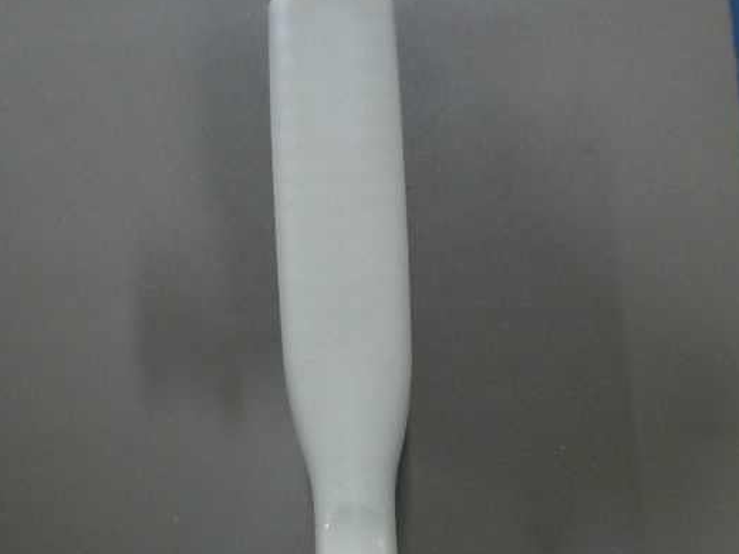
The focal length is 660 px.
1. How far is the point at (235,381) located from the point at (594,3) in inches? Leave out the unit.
7.9
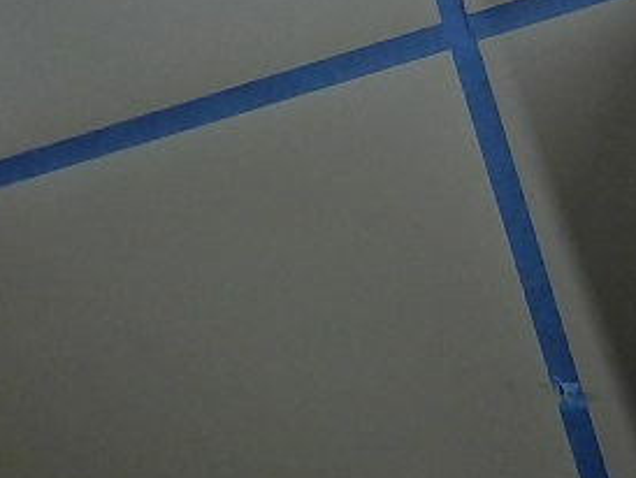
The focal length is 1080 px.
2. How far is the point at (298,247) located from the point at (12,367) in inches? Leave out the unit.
4.5
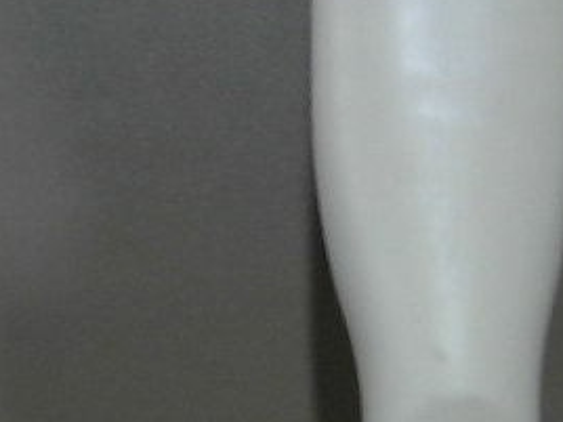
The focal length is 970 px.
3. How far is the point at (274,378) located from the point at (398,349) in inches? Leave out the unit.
3.6
